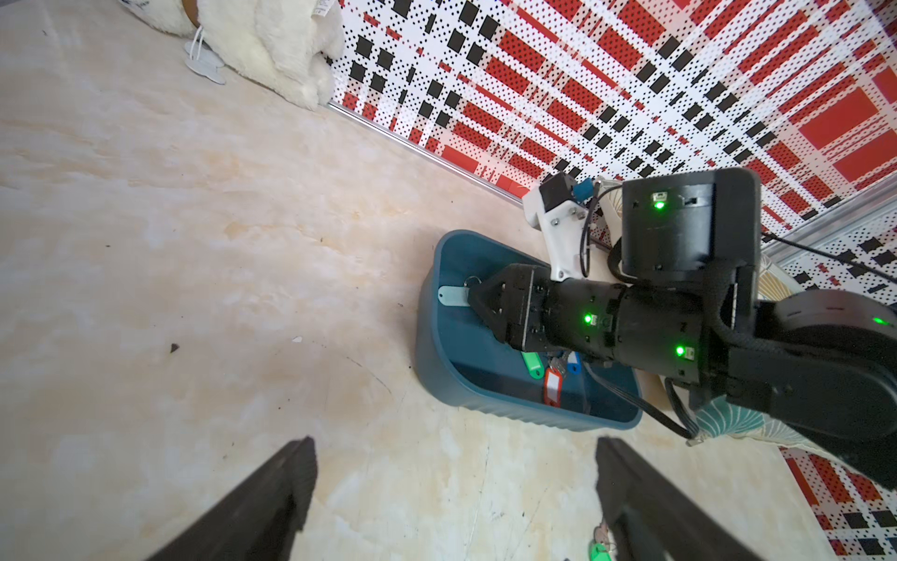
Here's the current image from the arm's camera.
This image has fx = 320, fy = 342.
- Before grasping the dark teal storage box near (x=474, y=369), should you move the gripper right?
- Yes.
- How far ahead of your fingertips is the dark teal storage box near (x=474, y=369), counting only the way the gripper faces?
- Around 18.6 centimetres.
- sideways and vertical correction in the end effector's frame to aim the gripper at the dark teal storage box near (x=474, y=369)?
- 2.3 centimetres to the right, 13.6 centimetres down.
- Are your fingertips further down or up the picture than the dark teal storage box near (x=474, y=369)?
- Down.
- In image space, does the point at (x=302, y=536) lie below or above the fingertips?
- Below.
